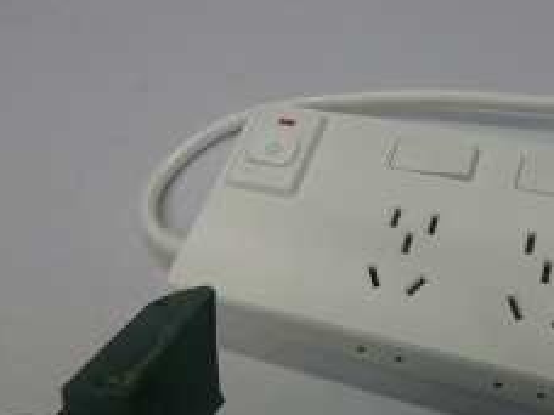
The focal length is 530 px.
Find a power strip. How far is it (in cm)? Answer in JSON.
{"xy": [399, 243], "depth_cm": 17.2}
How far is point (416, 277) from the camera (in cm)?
16.5
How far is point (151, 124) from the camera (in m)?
0.250
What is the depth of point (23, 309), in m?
0.212
